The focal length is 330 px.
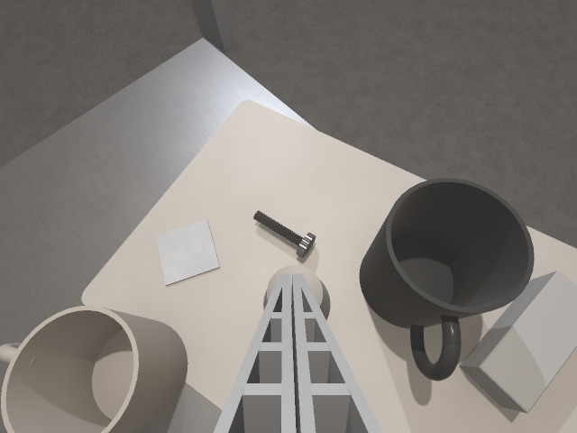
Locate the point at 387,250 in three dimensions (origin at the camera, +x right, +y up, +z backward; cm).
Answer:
(6.0, -2.0, -19.7)

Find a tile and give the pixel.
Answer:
(187, 252)

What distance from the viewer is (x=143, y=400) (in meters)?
0.206

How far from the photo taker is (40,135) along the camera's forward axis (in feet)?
4.291

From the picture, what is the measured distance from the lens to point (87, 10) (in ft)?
5.272

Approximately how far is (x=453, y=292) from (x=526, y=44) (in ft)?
5.219

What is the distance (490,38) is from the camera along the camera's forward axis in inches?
54.81

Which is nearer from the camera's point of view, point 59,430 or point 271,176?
point 59,430

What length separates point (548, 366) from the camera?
0.759 feet

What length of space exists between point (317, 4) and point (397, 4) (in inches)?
14.43

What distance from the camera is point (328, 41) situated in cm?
143.6

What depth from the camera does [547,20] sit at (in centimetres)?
141.7

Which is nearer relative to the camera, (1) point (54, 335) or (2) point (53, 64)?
(1) point (54, 335)

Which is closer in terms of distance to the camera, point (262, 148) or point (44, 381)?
point (44, 381)

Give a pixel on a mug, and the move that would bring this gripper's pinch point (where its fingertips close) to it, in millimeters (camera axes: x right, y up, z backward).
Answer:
(446,262), offset (143, -16, -184)

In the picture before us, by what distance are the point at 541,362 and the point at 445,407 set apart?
0.251 feet

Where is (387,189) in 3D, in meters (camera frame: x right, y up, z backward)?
(0.101, 0.027, -0.332)

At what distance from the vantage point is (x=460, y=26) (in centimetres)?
143.0

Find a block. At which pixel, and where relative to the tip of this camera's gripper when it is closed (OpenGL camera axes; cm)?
(527, 344), offset (17.4, -6.8, -12.7)

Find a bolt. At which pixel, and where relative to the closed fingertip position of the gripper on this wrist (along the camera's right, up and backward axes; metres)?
(284, 232), offset (-0.004, 0.011, -0.192)

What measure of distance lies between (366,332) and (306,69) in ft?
4.311
